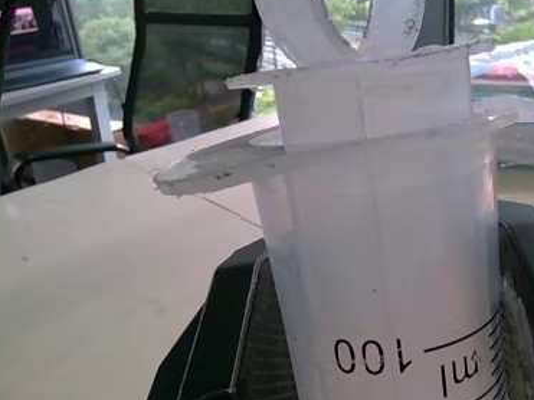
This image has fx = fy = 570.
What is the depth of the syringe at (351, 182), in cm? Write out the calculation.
True size: about 4.4 cm
Opposite edges: (156, 184), (494, 182)
Size in the image = sqrt((494 - 156)^2 + (184 - 182)^2) = 338 px
Distance = focal length * true size / size in the image = 570 * 4.4 / 338 = 7.4 cm
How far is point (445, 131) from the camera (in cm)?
7.0
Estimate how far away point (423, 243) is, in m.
0.07
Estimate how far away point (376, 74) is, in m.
0.07
